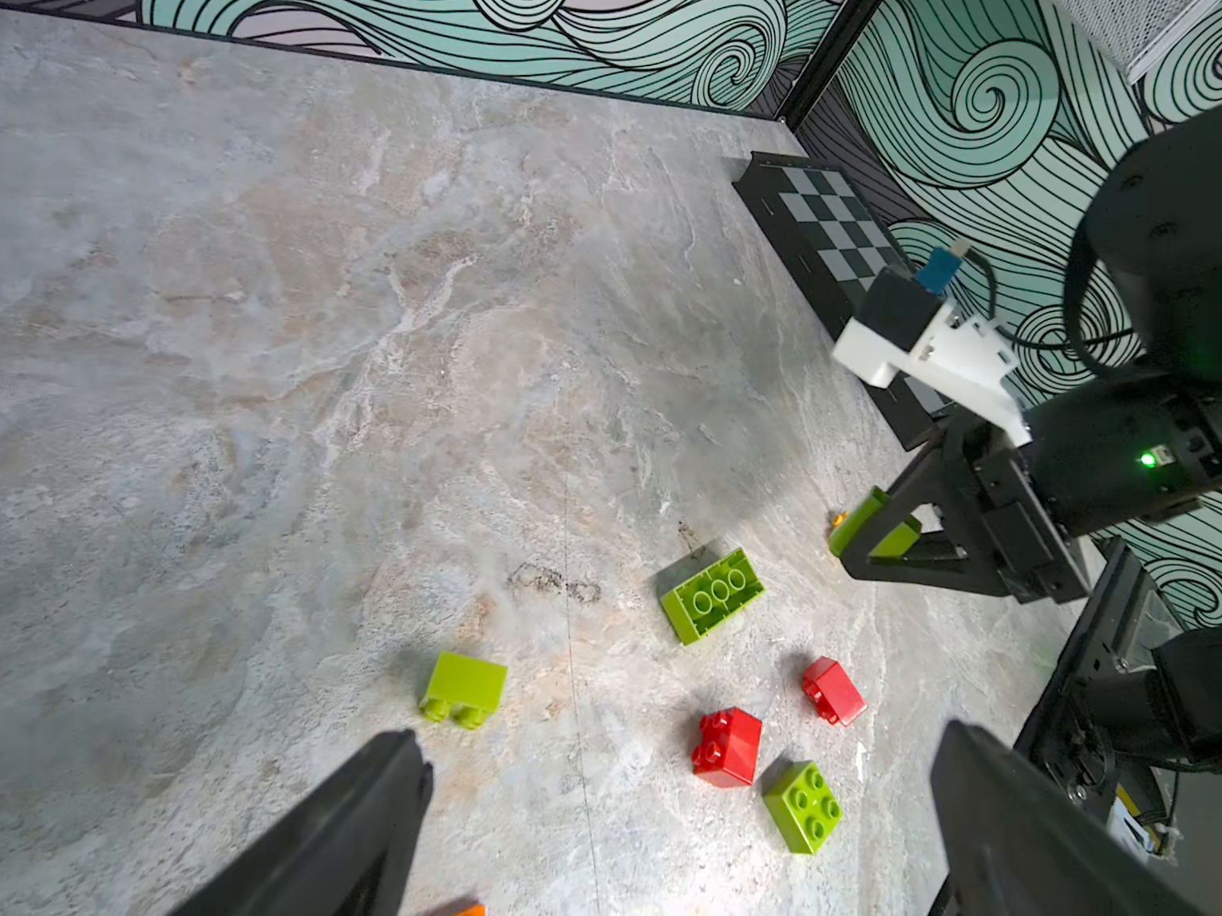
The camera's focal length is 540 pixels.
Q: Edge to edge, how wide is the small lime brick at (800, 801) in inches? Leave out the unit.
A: 1.4
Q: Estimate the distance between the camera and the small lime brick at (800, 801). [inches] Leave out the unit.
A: 12.0
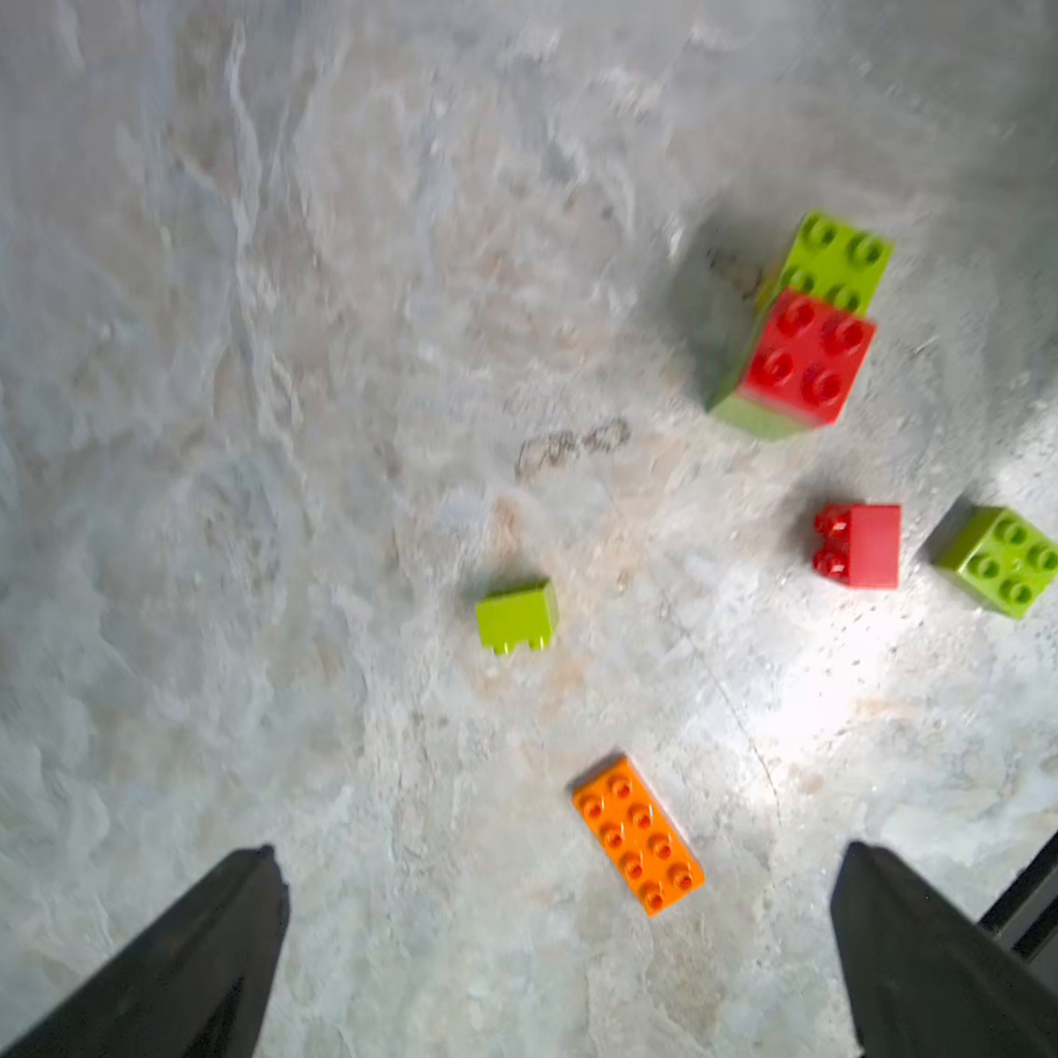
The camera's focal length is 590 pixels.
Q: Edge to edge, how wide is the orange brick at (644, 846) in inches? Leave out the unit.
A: 1.3
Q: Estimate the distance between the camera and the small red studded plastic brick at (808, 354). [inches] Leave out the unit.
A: 7.4
